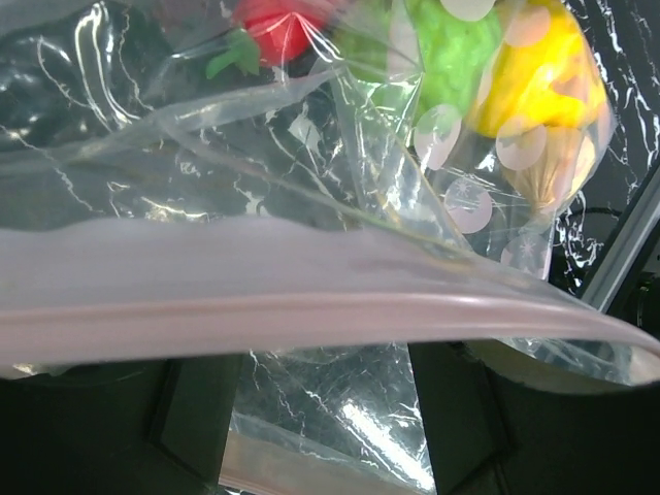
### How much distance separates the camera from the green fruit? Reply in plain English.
The camera sees the green fruit at a depth of 7.3 inches.

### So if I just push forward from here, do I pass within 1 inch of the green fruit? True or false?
False

